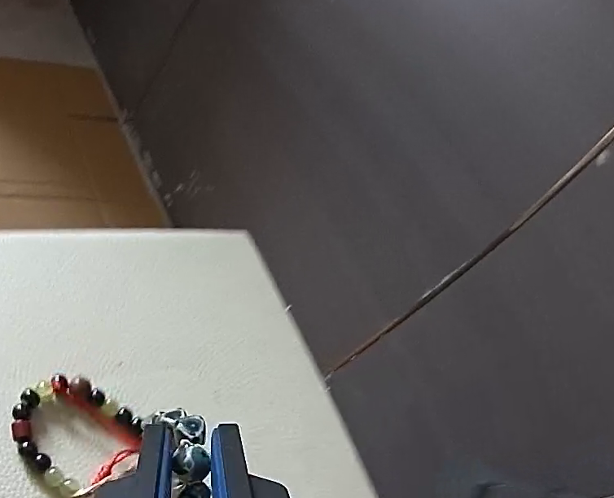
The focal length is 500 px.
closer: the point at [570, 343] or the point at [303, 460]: point at [303, 460]
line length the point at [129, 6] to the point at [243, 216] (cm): 69.2
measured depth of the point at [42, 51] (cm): 109.5
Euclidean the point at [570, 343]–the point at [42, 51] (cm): 128.0
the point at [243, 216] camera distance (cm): 83.2
